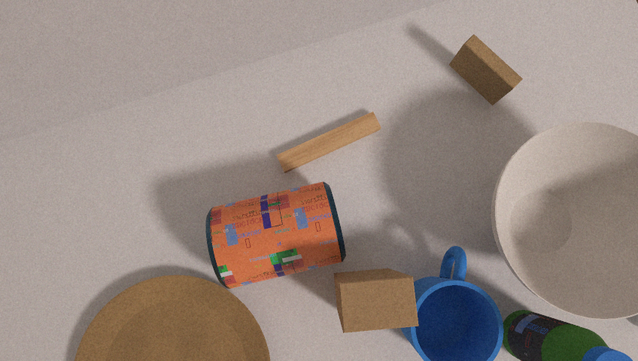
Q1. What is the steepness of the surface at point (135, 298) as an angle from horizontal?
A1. Approximately 24 deg

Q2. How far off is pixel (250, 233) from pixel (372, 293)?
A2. Approximately 11 centimetres

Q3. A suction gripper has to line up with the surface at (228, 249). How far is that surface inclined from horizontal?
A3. Approximately 7 deg

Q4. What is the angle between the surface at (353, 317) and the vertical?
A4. Approximately 90 deg

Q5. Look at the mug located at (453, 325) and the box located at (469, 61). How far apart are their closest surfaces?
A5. Approximately 15 centimetres

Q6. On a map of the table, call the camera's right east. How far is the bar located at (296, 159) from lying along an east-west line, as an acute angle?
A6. Approximately 25 deg

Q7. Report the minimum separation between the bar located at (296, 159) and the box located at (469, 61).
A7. Approximately 10 centimetres

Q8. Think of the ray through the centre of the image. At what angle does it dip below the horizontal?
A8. Approximately 81 deg

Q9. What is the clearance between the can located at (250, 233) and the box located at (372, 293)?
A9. Approximately 1 centimetre

